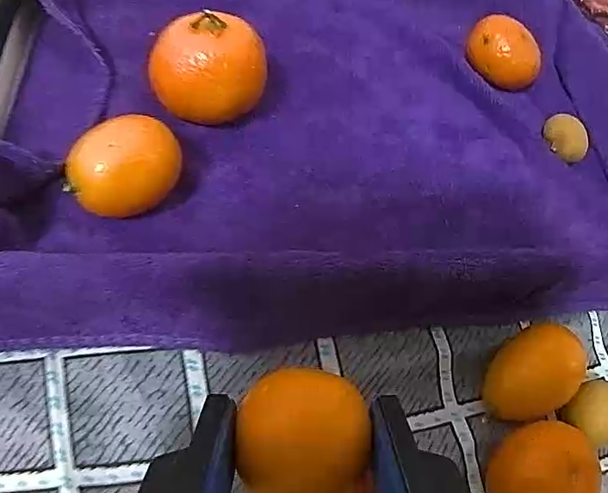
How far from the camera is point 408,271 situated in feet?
0.493

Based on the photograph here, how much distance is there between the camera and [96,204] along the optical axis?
5.96 inches

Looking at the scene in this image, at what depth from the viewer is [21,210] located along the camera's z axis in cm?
15.1

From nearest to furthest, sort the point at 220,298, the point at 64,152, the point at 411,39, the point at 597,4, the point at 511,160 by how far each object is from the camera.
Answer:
the point at 220,298, the point at 64,152, the point at 511,160, the point at 411,39, the point at 597,4

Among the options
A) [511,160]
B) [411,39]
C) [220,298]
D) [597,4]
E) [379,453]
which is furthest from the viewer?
[597,4]

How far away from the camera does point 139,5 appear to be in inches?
8.84

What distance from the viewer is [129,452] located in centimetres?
13.6

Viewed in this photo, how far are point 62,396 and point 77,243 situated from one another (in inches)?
1.93

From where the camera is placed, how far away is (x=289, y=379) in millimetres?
107

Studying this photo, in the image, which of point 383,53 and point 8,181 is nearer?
point 8,181

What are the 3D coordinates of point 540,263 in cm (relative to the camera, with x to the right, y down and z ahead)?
(8.0, 0.5, 16.7)

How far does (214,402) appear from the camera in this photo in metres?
0.108

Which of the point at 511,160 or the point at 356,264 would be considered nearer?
the point at 356,264

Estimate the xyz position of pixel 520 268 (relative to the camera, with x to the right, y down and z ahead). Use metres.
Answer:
(0.071, 0.006, 0.164)

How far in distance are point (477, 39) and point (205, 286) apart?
20.4 centimetres

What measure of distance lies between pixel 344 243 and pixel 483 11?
0.197 metres

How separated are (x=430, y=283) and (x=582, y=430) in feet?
0.279

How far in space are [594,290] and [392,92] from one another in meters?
0.126

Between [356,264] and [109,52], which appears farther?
[109,52]

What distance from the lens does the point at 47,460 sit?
0.415 feet

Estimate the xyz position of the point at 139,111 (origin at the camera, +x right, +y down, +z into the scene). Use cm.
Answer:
(-6.2, -5.2, 19.1)

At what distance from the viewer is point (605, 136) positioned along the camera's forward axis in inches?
10.32

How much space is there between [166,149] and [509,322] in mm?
137
